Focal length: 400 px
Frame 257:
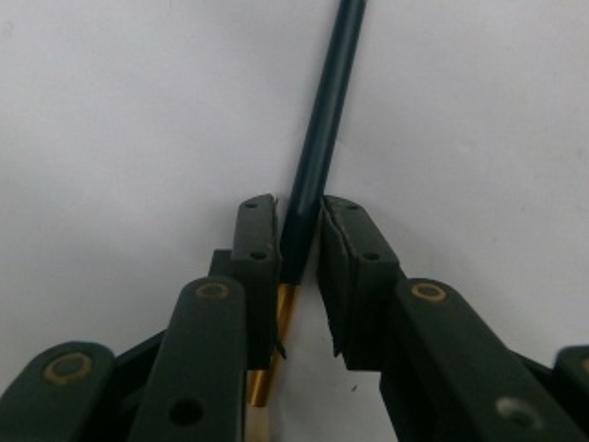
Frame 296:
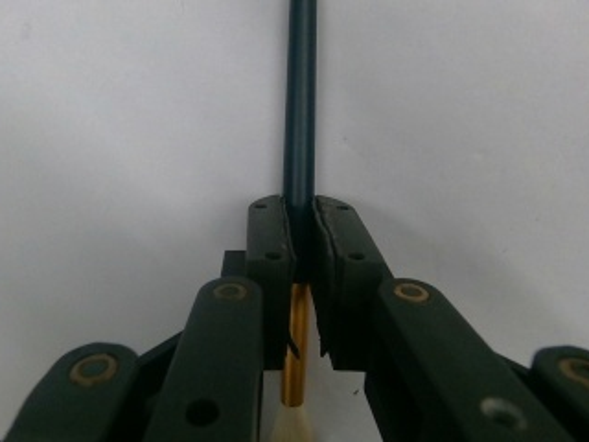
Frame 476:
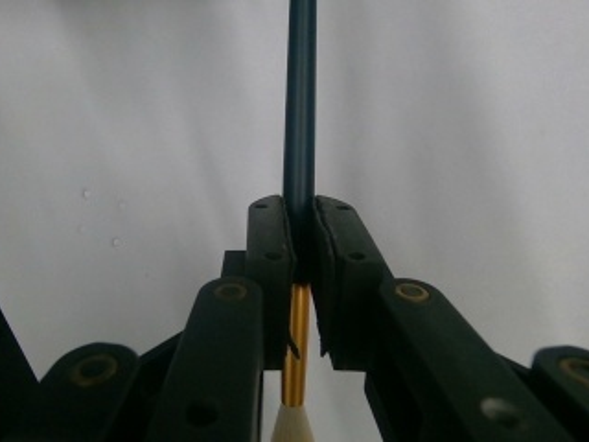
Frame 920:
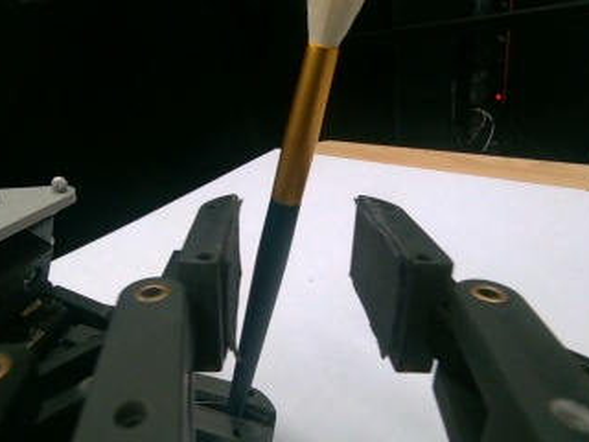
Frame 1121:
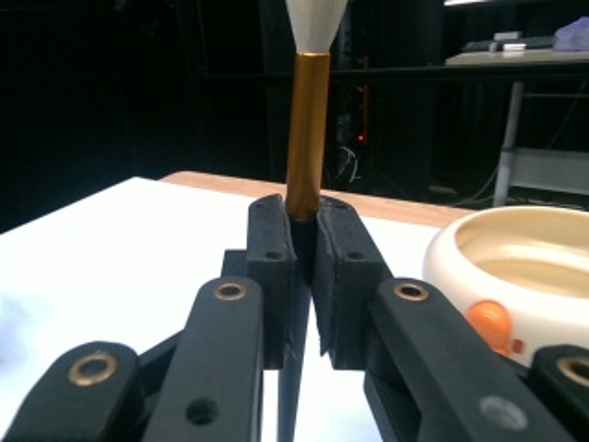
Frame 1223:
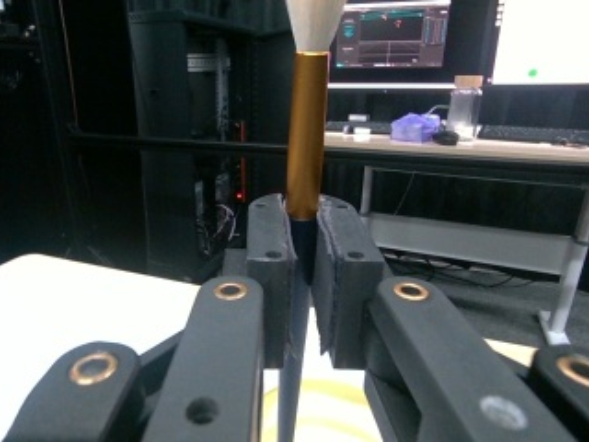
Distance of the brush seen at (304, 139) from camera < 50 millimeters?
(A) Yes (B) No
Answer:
B
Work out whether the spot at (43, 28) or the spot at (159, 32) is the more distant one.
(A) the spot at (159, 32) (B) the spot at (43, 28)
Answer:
A
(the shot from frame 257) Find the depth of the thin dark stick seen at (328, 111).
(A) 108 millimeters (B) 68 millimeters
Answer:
A
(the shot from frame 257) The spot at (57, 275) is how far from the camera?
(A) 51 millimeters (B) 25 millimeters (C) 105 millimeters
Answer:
C
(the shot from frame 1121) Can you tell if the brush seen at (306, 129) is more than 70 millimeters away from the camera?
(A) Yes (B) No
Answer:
A
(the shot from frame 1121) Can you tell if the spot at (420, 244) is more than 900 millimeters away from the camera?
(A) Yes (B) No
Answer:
B
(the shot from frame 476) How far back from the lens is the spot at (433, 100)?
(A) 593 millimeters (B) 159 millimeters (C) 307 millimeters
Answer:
B
